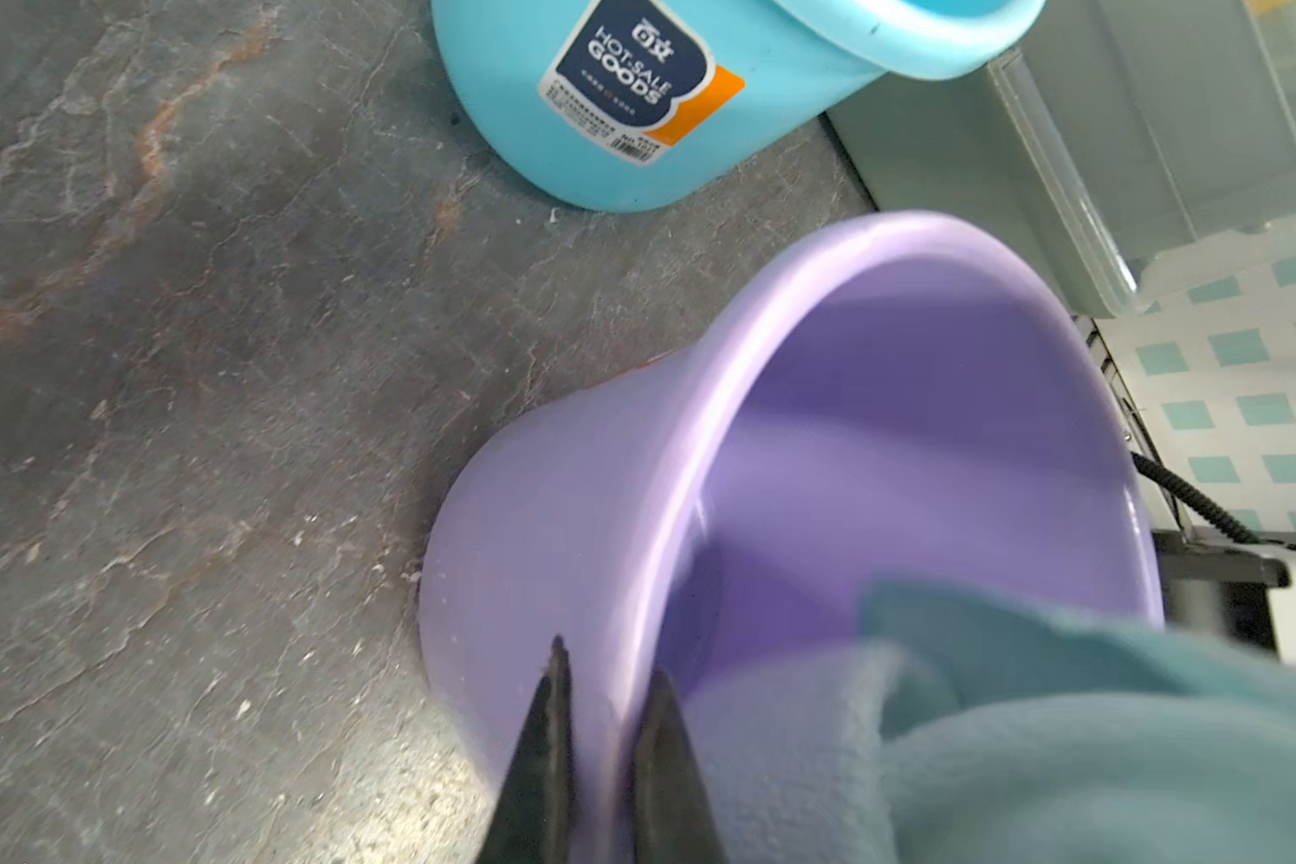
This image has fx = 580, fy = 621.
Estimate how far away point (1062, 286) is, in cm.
35.4
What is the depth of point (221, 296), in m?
0.230
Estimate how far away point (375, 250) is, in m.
0.260
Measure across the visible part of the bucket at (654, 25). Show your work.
Real size: about 21.5 cm
Edge pixels: (439, 48), (1003, 48)
Size in pixels = 1003 - 439 = 564 px
